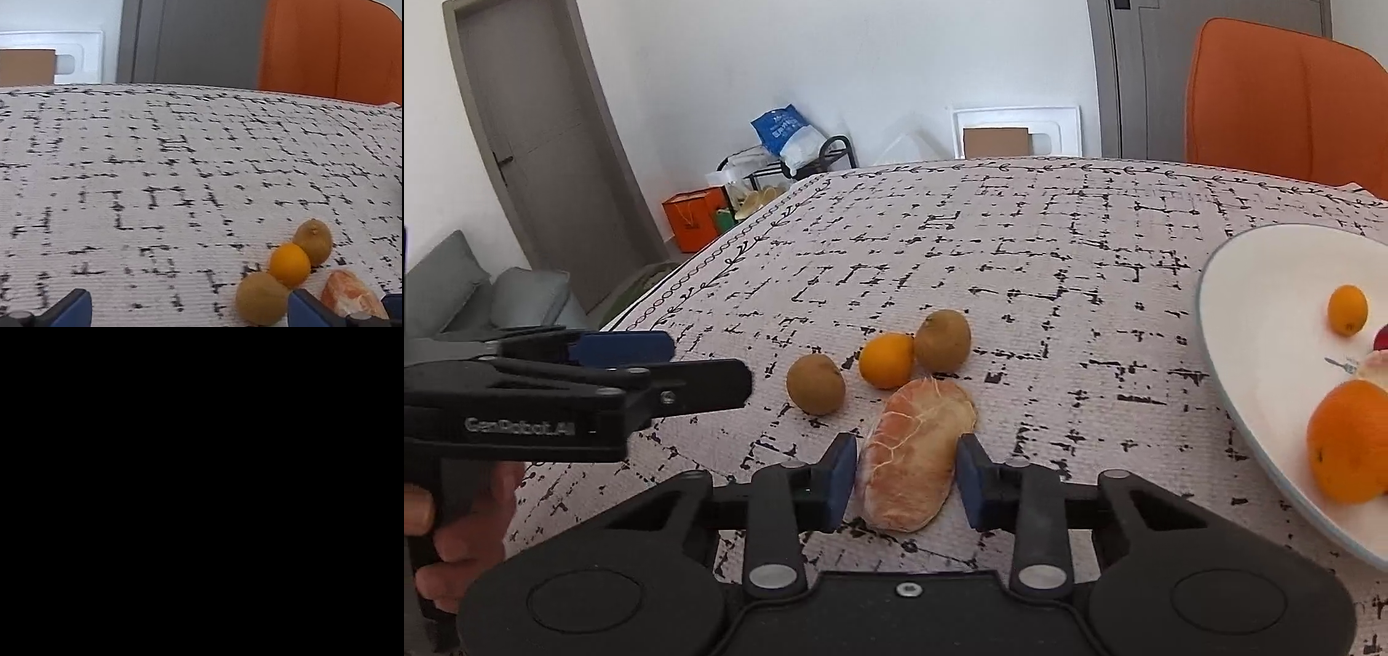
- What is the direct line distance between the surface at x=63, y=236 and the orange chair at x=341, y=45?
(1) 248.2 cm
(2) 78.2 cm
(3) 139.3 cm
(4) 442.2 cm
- 2
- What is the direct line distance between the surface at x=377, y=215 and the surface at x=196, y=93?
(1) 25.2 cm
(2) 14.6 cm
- 1
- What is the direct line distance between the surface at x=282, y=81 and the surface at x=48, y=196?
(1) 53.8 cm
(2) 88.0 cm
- 1
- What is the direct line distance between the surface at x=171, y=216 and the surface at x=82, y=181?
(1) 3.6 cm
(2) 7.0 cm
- 2
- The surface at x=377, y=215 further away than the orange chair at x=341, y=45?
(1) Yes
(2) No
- 2
